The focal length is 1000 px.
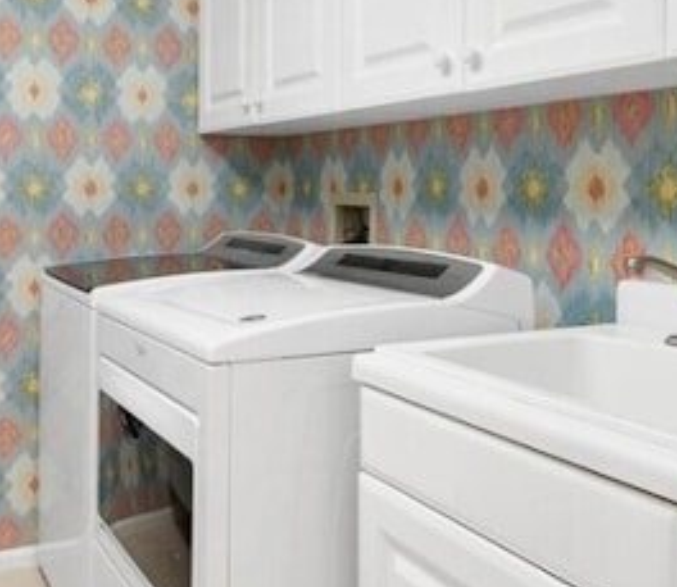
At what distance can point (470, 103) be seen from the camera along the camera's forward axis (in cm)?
222

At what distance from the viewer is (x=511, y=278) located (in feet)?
6.63

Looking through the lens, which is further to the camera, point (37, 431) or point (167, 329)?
point (37, 431)

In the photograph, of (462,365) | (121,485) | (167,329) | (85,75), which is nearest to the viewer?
(462,365)

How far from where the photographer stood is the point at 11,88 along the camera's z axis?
3.22 meters

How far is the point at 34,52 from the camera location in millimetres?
3236

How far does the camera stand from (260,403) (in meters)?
1.76

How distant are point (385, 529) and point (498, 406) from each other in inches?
15.7

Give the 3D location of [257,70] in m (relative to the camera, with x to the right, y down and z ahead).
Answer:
(-0.22, -0.63, 2.85)

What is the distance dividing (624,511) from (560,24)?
0.84 meters

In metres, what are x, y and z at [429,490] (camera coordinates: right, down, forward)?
(0.13, 0.28, 1.46)

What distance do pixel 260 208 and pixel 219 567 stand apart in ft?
6.43

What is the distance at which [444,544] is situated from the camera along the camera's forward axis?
4.66ft

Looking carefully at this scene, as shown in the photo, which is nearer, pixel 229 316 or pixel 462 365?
pixel 462 365

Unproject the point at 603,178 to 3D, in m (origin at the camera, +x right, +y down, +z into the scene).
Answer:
(0.56, -0.24, 2.04)

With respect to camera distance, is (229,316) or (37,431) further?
(37,431)

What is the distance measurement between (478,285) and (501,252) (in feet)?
1.44

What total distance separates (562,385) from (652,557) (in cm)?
72

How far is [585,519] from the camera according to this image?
1126 millimetres

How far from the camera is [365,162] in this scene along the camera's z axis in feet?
9.90

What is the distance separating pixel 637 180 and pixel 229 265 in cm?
137

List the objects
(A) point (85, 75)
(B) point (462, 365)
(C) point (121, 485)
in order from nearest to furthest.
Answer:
(B) point (462, 365), (C) point (121, 485), (A) point (85, 75)

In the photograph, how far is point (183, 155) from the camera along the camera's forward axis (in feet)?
11.3
